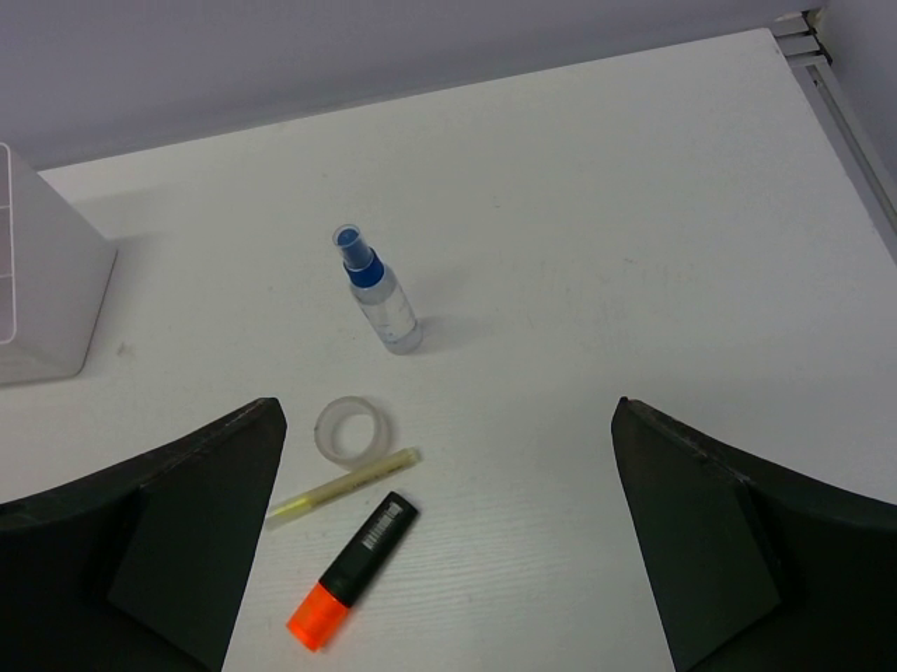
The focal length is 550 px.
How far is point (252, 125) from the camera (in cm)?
62.3
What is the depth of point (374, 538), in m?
0.354
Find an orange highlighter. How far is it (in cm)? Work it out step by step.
Position in the image: (323, 612)
Edge pixels: (301, 640), (404, 500)
Span in pixels = sqrt((404 - 301)**2 + (640 - 500)**2) = 174 px
True span ~ 10.3 cm
Depth = focal length * true span / span in pixels = 550 * 10.3 / 174 = 32.6 cm
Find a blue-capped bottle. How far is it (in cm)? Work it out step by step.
Position in the image: (374, 287)
Edge pixels: (357, 299), (395, 279)
Span in pixels = sqrt((395 - 357)**2 + (299 - 279)**2) = 43 px
True span ~ 2.8 cm
Depth = focal length * true span / span in pixels = 550 * 2.8 / 43 = 35.8 cm
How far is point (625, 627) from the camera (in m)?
0.316
